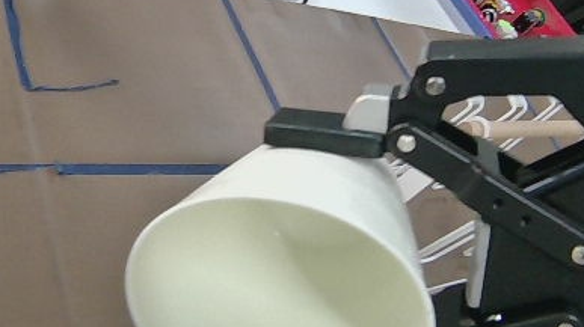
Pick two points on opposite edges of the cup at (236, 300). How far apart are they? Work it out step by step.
True size ≈ 9.9 cm
Opposite edges: (136, 325), (417, 255)
Size in pixels = √((417 − 136)² + (325 − 255)²) = 290 px
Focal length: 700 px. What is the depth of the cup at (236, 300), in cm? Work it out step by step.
Depth = focal length × true size ÷ size in pixels = 700 × 9.9 ÷ 290 = 23.9 cm
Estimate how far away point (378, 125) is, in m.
0.24
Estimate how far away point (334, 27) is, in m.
0.77
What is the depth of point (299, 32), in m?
0.73
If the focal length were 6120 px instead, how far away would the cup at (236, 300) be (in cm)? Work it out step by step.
Depth = focal length × true size ÷ size in pixels = 6120 × 9.9 ÷ 290 = 208.9 cm
